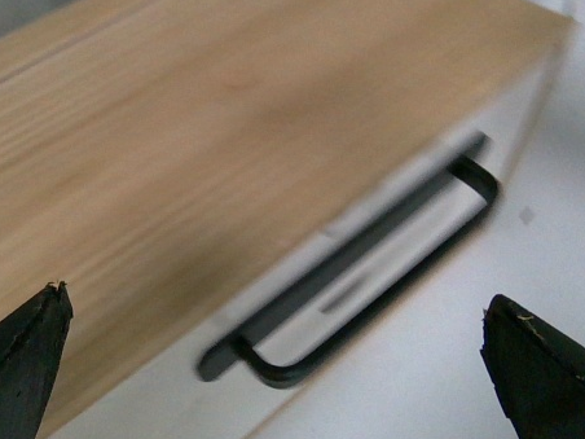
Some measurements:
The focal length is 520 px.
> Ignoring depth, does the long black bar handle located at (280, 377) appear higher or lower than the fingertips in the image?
Lower
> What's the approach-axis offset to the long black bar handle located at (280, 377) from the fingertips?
Approx. 7.6 centimeters
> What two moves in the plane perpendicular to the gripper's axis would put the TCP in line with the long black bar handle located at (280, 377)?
1.7 centimeters to the right; 11.9 centimeters down
